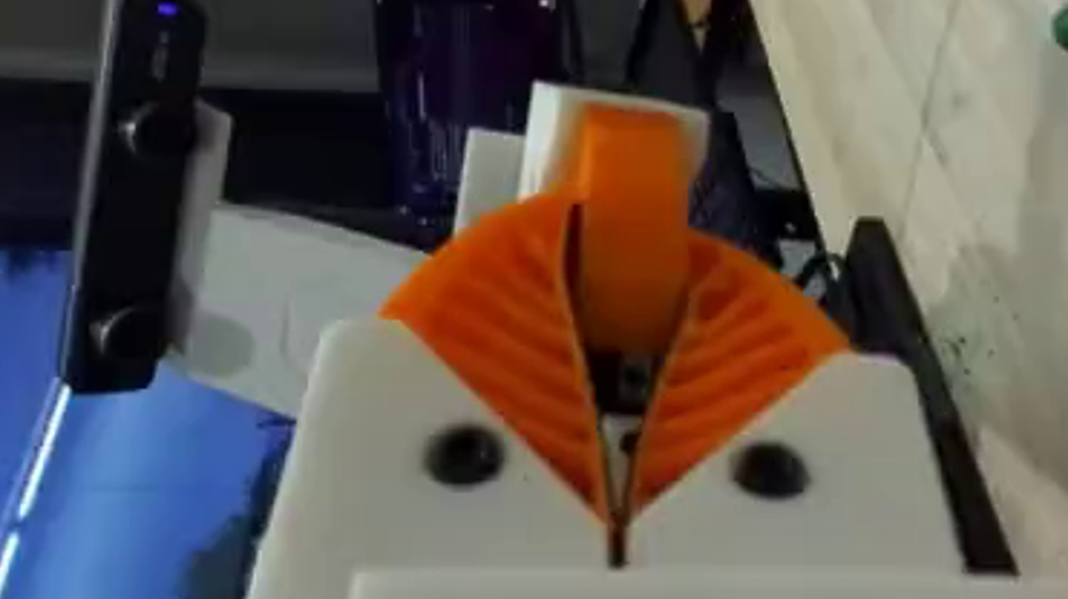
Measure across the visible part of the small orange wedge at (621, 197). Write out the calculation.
Actual size ≈ 4.6 cm
Edge pixels: (614, 352), (626, 107)
Size in the image = sqrt((626 - 614)^2 + (352 - 107)^2) = 245 px
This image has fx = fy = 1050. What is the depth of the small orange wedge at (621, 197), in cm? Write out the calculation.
Distance from the camera = focal length * actual size / size in the image = 1050 * 4.6 / 245 = 19.7 cm
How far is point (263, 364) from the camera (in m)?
0.324
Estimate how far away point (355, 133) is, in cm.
324.2
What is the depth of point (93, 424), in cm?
293.2
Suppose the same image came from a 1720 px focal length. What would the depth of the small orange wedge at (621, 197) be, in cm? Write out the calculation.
Distance from the camera = focal length * actual size / size in the image = 1720 * 4.6 / 245 = 32.3 cm
